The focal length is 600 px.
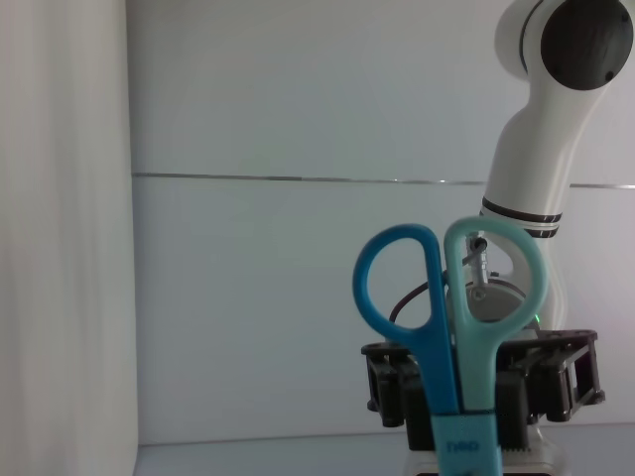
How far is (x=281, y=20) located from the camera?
2.374 feet

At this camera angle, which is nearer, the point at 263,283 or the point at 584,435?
the point at 263,283

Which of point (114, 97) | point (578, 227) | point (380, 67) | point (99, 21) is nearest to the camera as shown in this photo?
point (99, 21)

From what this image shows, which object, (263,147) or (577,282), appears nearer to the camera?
(263,147)

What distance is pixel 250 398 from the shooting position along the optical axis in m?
0.856

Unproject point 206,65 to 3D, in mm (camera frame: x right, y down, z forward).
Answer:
(-141, -209, 727)

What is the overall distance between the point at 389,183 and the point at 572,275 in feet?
1.018

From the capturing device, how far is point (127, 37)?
0.706 meters

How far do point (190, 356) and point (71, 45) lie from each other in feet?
1.594

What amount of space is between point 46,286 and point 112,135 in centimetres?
25.1

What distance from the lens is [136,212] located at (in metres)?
0.767

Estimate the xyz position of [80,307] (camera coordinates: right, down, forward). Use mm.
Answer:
(-197, 55, 490)

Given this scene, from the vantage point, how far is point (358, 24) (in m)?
0.737

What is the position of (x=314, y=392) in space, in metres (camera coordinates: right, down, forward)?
(-0.015, 0.221, 0.869)

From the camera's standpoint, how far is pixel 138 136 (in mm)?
740

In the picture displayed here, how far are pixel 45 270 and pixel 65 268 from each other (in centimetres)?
5.1

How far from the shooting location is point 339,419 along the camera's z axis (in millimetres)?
887

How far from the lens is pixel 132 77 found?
2.363 feet

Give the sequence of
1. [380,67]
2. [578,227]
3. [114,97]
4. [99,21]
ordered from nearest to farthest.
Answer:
[99,21], [114,97], [380,67], [578,227]

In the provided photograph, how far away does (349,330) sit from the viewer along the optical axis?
2.789 feet

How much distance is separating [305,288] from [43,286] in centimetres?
46.3

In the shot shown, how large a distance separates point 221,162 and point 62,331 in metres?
0.370

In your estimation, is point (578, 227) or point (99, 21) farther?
point (578, 227)
